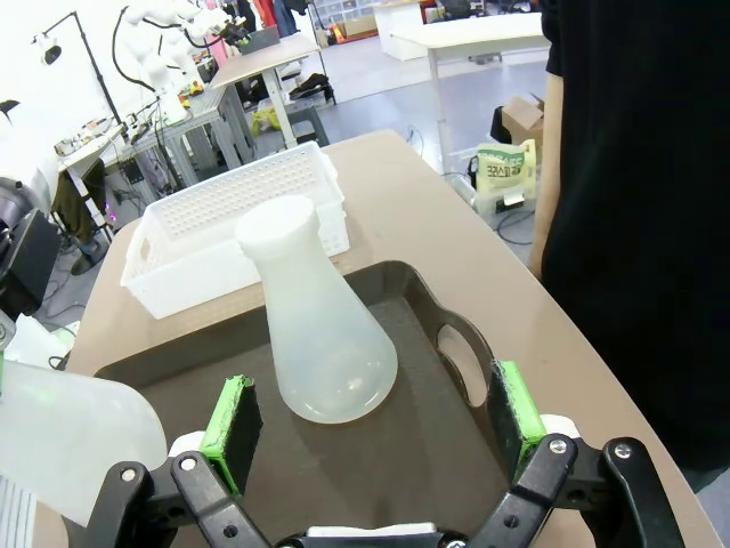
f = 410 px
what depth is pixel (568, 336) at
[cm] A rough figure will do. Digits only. 34
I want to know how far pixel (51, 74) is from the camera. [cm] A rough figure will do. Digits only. 175
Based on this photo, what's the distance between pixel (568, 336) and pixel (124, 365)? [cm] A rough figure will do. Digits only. 45
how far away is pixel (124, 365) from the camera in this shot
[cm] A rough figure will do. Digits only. 40
